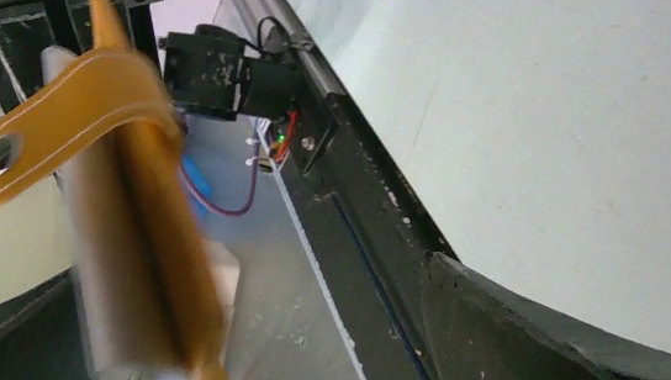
Order the spot at (585, 49) and the spot at (73, 75) by distance to the camera: which is closest? Answer in a sentence.
I'd say the spot at (73, 75).
Give the depth of the spot at (85, 259) relative to the camera. Answer in a sentence.
It's roughly 105 millimeters from the lens.
Tell me how far into the scene the spot at (38, 52) sits, measured from the camera. Tell me briefly.
Roughly 187 millimeters from the viewpoint.
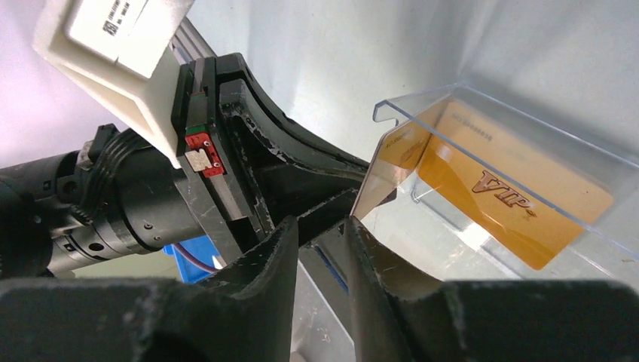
Order the spot at (273, 151) and the spot at (334, 260) by distance to the camera: which is closest? Answer in a sentence.
I'd say the spot at (273, 151).
Give the depth of the spot at (227, 99) relative to the camera. Answer in a sentence.
It's roughly 124 millimeters from the lens.
Tell me how far into the scene the spot at (90, 84) sits, measured from the camera. Tell me briefly.
Roughly 93 millimeters from the viewpoint.
